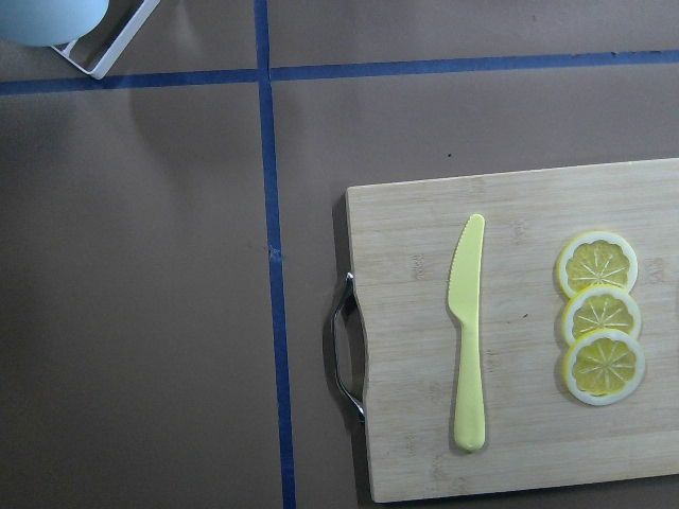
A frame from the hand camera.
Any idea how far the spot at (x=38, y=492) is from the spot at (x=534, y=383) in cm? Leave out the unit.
37.8
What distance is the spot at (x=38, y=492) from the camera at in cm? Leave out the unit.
36.8
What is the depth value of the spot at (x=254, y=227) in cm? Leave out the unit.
36.9
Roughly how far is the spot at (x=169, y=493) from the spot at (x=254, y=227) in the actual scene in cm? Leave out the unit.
21.1
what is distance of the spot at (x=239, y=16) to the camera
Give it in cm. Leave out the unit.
36.5
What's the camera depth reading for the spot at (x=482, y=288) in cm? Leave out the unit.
36.0
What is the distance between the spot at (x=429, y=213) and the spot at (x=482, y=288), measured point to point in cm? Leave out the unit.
6.7
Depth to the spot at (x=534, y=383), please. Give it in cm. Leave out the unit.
36.3
